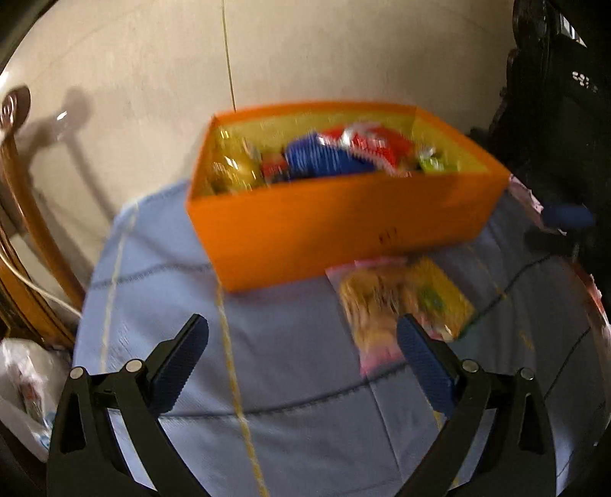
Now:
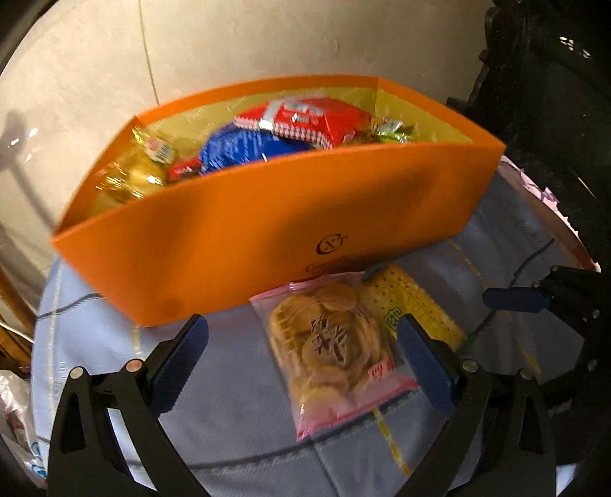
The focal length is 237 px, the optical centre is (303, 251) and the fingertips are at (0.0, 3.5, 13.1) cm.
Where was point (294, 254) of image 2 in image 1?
[359, 241]
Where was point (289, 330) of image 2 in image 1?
[358, 292]
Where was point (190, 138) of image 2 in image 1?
[263, 140]
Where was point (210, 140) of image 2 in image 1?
[296, 150]
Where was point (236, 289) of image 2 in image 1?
[315, 262]
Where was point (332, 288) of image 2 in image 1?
[385, 267]
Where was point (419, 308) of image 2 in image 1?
[444, 288]
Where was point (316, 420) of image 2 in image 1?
[376, 356]
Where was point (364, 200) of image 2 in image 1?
[411, 209]
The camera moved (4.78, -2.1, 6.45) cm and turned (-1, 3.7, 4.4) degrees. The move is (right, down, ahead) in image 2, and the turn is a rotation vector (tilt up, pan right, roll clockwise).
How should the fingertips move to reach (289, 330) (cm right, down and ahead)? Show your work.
Same point in image 1: (358, 292)
Lens distortion: small
Without the rotation = (358, 292) rotated by (1, -3.7, -4.4) degrees = (345, 284)
Parallax in x = 345 - 289 = 56 px
Pixels from centre = 345 - 303 = 42 px
Depth = (focal length * move right - pixels from centre * move ahead) / parallax = (237 * 4.78 - 42 * 6.45) / 56 = (1132.86 - 270.9) / 56 = 861.96 / 56 = 15.4 cm
Right of the camera: about -0.9 cm
Down from the camera: about 5.3 cm
Offset = (right, down, depth) - fingertips = (-0.9, 5.3, 15.4) - (0.0, 3.5, 13.1) = (-0.9, 1.8, 2.3) cm
Between the fingers? no
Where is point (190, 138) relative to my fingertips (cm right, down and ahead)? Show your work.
Same point in image 1: (263, 140)
Lens distortion: too large to triangulate
Depth by eye: about 24.8 cm
Right of the camera: about -14.1 cm
Down from the camera: about -14.2 cm
Offset = (right, down, depth) - fingertips = (-14.1, -14.2, 24.8) - (0.0, 3.5, 13.1) = (-14.1, -17.7, 11.7) cm
Between the fingers? no
